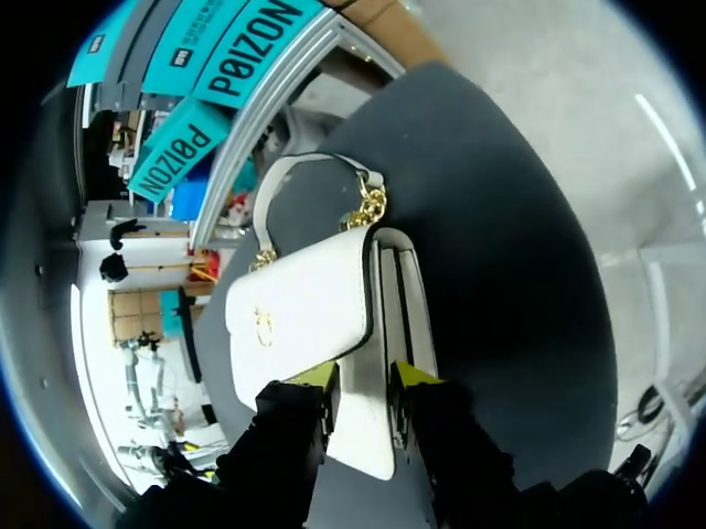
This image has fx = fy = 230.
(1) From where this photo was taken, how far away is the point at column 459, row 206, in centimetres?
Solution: Approx. 12.0 centimetres
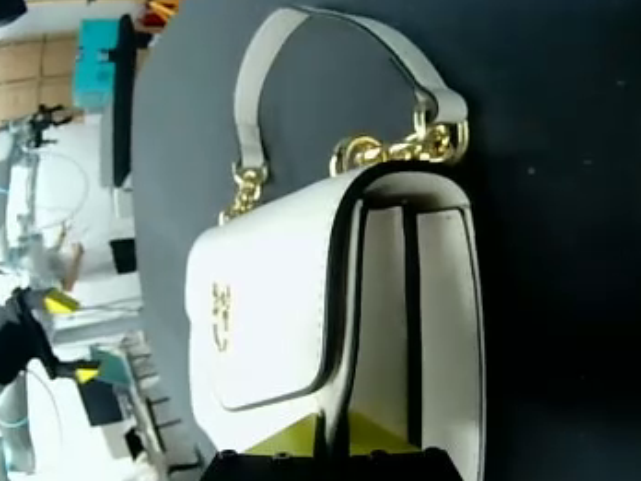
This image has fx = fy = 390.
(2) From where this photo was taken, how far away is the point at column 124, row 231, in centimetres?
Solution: Approx. 284.9 centimetres
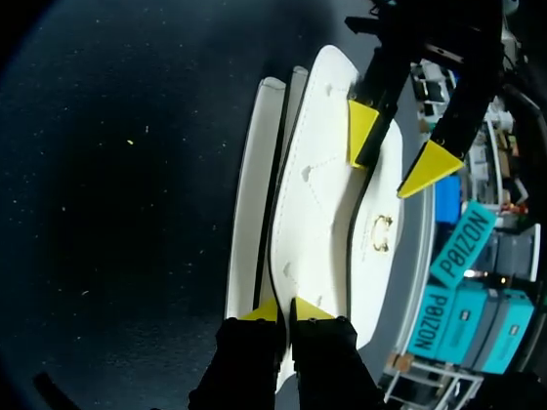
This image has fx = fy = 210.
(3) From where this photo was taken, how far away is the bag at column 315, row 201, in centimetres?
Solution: Approx. 10.9 centimetres
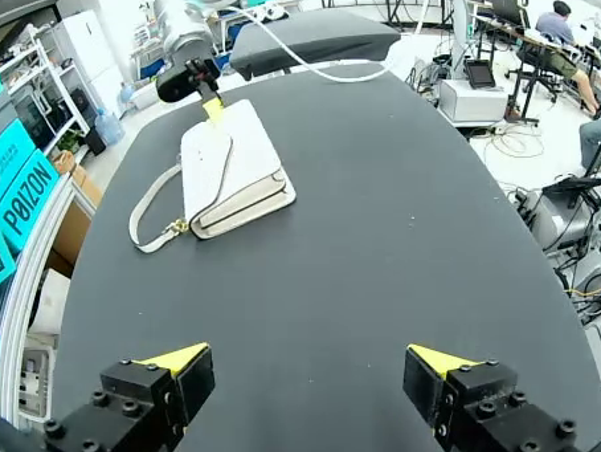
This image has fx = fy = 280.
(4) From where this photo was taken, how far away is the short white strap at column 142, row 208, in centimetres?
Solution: Approx. 42.0 centimetres
